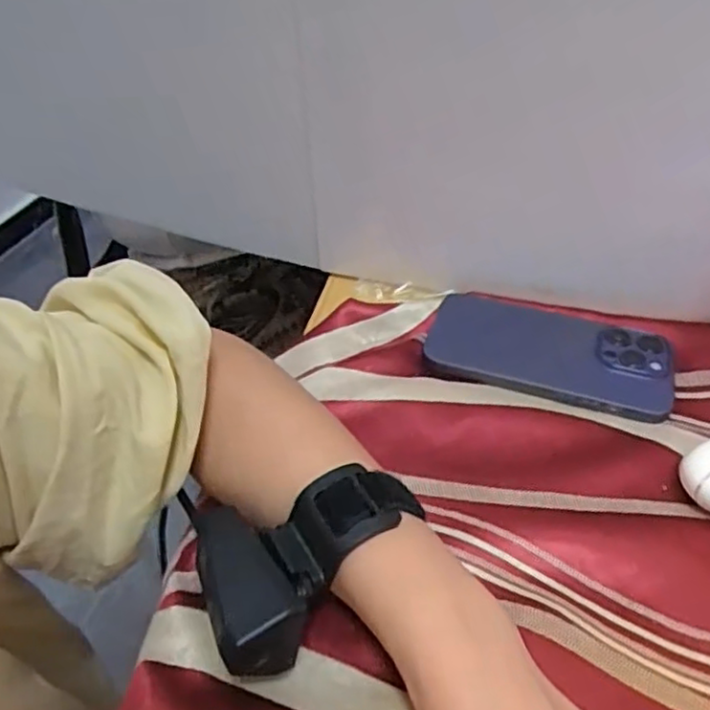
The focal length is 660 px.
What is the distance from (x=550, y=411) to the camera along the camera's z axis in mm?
384

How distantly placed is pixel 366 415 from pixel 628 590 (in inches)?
6.17

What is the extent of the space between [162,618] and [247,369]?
12.2 cm

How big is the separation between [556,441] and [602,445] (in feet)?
0.08

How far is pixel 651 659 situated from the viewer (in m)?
0.28

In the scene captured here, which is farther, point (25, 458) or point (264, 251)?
point (264, 251)

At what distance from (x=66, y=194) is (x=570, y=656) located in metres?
0.45

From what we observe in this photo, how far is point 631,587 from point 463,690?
0.12 m

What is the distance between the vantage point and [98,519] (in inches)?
11.31

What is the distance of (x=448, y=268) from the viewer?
0.47 metres

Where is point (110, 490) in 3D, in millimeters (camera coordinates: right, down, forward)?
(-106, 59, 287)

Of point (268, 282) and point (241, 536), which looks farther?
point (268, 282)

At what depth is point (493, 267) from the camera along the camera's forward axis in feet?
1.51

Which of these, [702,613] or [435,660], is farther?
[702,613]

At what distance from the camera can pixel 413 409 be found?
380 millimetres

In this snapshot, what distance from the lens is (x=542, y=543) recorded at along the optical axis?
1.050 feet

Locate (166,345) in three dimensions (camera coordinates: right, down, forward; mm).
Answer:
(-83, -4, 292)

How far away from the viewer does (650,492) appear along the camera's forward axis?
0.34 metres

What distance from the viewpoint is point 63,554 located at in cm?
29.2

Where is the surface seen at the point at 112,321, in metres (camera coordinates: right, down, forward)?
(-0.108, -0.015, 0.296)

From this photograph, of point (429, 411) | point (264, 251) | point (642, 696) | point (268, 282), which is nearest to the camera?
point (642, 696)

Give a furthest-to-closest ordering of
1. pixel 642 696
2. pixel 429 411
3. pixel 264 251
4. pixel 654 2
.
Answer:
pixel 264 251 → pixel 429 411 → pixel 654 2 → pixel 642 696

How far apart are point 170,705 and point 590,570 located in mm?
194
